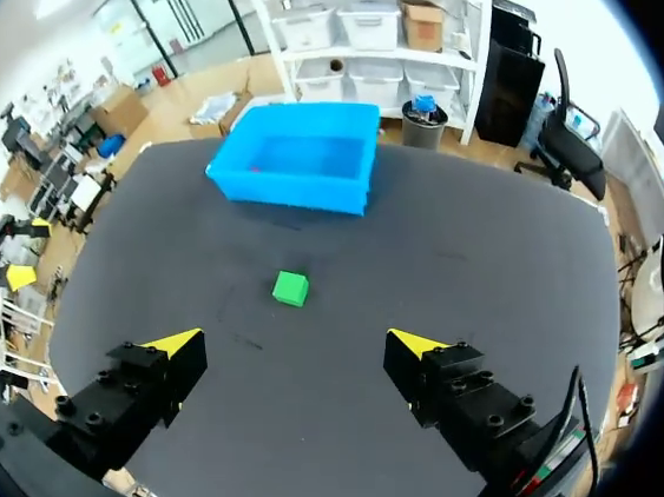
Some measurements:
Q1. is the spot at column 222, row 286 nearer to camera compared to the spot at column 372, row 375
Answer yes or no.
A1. No

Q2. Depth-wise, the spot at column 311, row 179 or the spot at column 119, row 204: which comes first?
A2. spot at column 311, row 179

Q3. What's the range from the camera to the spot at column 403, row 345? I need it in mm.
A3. 95

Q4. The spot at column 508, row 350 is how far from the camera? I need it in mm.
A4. 223

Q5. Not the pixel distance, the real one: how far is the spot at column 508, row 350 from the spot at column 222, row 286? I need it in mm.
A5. 372

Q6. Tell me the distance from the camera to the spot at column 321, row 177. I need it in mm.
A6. 277

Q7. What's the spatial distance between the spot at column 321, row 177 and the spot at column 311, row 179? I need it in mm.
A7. 11

